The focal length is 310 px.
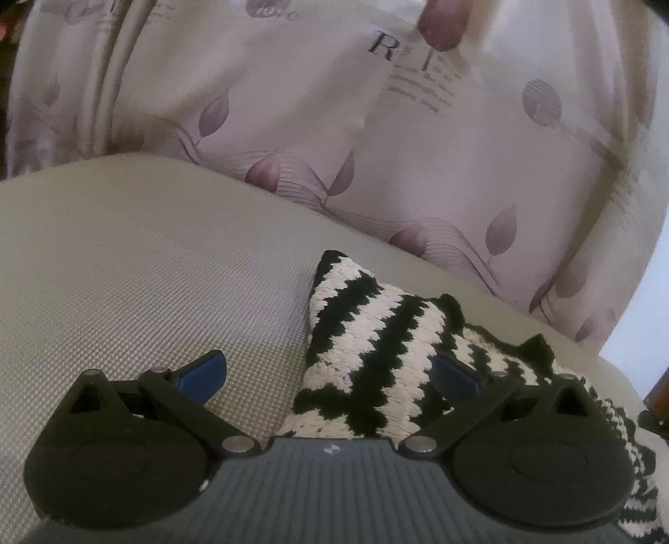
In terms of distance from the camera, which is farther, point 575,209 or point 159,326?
point 575,209

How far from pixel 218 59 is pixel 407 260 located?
0.433 m

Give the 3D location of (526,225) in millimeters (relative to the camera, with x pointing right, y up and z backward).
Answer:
(306, 82, -417)

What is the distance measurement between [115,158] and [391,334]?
48.8 cm

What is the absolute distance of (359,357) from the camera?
0.546ft

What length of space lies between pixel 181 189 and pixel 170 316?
251 millimetres

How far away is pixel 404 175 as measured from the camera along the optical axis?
1.337 feet

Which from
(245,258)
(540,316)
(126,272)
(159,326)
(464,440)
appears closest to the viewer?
(464,440)

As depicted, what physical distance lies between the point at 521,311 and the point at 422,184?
0.920 feet

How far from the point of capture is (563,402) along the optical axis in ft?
0.233

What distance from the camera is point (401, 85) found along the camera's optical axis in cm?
32.8

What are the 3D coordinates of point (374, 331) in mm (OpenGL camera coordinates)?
(27, -33, -191)

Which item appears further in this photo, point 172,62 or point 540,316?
point 540,316

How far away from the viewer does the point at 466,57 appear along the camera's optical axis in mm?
301

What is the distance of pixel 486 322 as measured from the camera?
0.362m

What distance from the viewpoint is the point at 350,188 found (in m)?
0.429

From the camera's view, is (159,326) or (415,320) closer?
(159,326)

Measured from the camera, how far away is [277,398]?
160 mm

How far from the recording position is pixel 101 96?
14.17 inches

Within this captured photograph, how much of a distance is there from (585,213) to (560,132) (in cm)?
14.1

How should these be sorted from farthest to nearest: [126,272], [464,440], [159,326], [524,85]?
[524,85], [126,272], [159,326], [464,440]

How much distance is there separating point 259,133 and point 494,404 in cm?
47.2

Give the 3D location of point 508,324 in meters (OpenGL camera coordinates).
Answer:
(0.251, -0.065, -0.389)
